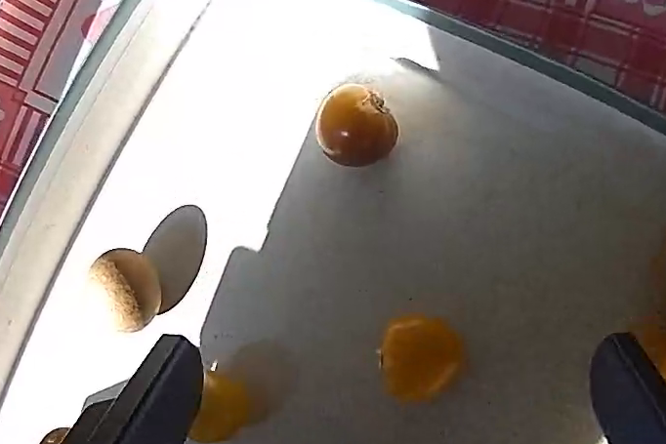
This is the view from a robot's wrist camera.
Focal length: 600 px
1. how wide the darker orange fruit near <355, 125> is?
About 2.2 cm.
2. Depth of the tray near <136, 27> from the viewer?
About 19.1 cm.
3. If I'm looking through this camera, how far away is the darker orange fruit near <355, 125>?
About 16.1 cm.
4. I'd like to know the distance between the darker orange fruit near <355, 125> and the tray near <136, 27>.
About 9.4 cm.
